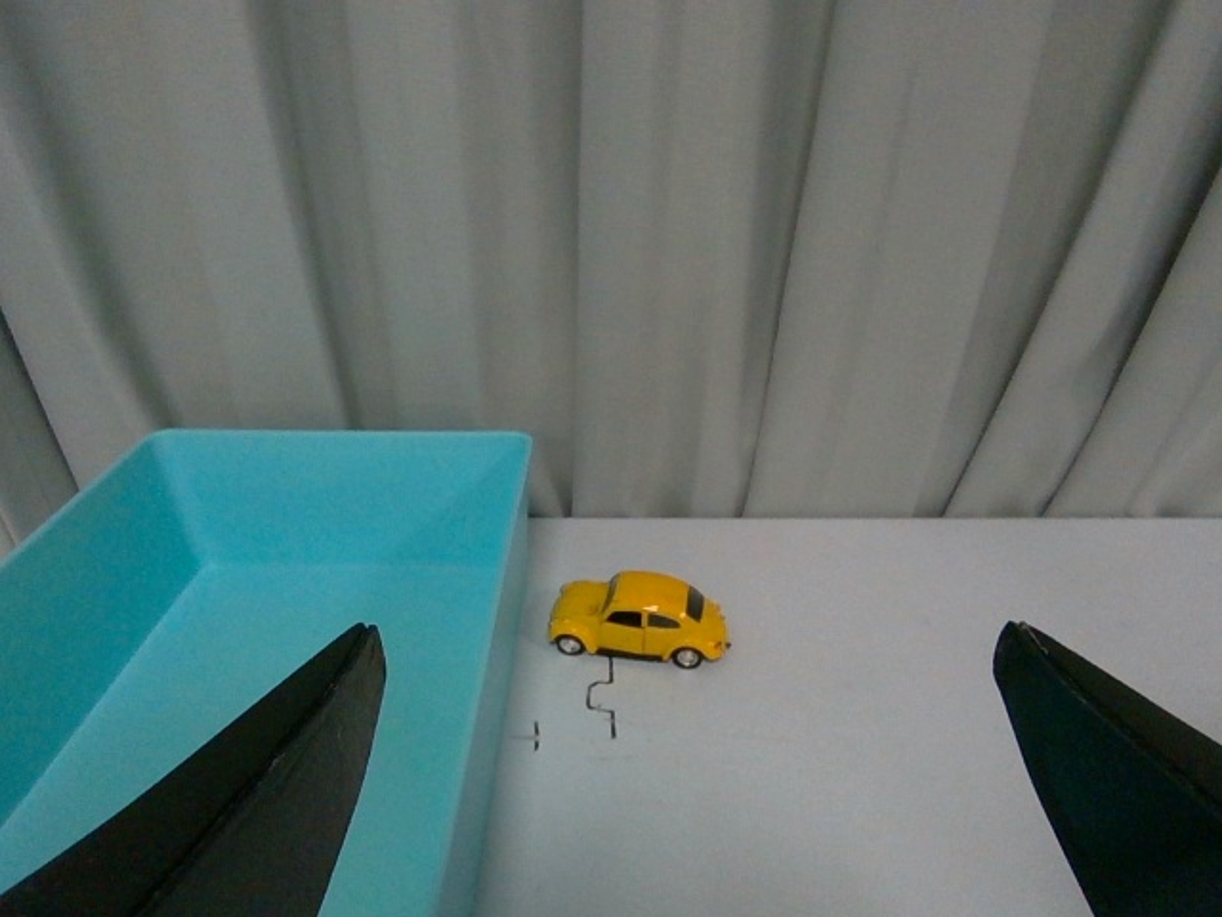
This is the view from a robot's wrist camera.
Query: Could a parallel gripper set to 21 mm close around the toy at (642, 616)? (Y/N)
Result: N
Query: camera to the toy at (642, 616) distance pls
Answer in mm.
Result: Looks like 432 mm.
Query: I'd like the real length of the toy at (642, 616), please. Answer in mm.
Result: Roughly 101 mm at its longest.
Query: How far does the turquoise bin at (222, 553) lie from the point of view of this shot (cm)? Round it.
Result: Depth: 51 cm.
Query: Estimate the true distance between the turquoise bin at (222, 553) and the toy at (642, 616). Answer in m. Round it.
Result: Close to 0.29 m.
